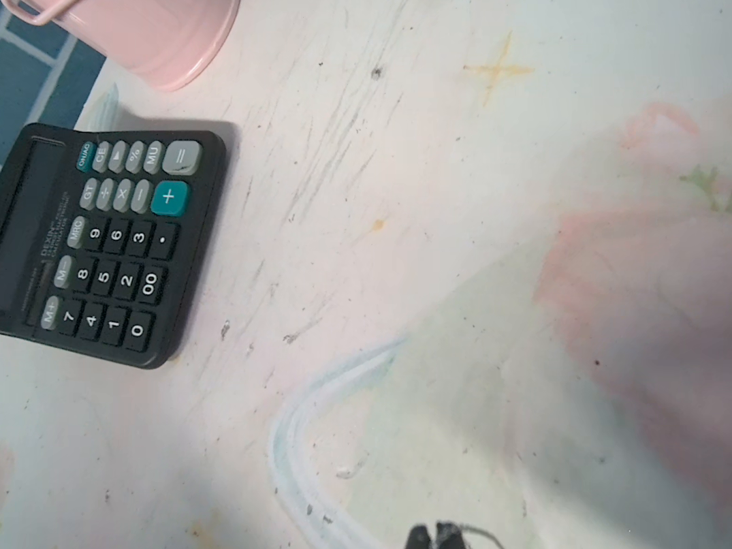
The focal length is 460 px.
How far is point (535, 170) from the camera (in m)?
0.169
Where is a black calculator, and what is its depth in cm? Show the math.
Pixel: (97, 217)
Edge pixels: (64, 348), (116, 132)
Apparent size = √((116 - 64)² + (348 - 132)²) = 222 px
True size ≈ 11.8 cm
Distance from the camera = focal length · true size / apparent size = 460 · 11.8 / 222 = 24.5 cm
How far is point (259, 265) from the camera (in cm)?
22.2
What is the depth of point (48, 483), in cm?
25.6
